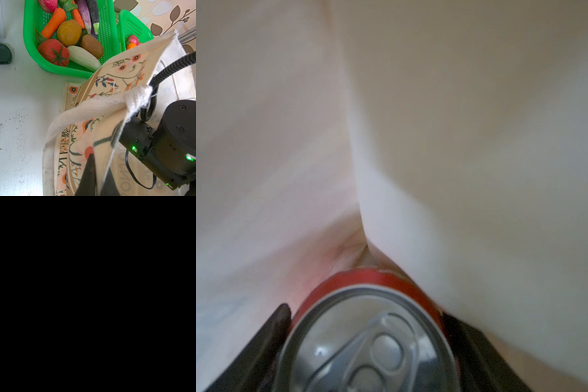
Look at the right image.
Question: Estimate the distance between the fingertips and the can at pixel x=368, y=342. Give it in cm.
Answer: 2.7 cm

